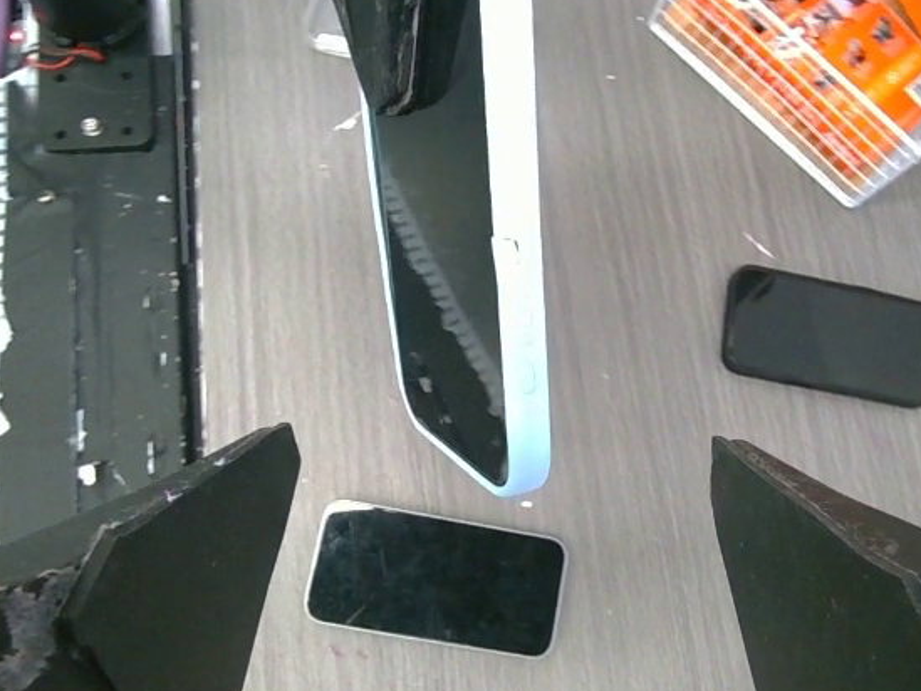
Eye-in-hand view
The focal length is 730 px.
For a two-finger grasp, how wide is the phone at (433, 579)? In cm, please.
7.0

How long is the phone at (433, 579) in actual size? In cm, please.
14.5

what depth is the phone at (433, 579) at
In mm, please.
428

